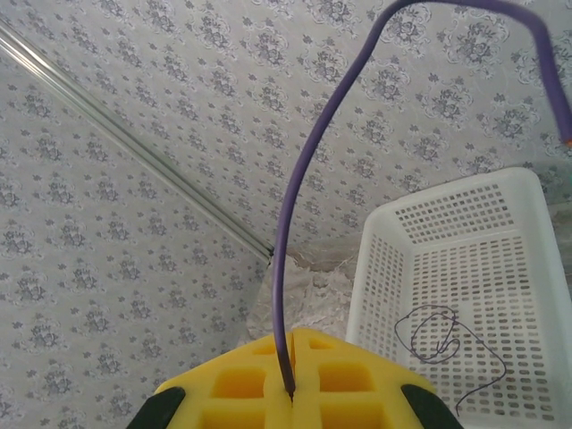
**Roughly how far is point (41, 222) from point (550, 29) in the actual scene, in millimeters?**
816 mm

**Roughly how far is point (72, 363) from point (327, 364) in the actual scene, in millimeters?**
738 mm

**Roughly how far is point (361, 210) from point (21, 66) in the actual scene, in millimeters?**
721 mm

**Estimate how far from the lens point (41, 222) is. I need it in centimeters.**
64.4 cm

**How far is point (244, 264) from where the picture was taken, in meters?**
0.959 m

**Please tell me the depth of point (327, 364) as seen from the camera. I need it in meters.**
0.072 m

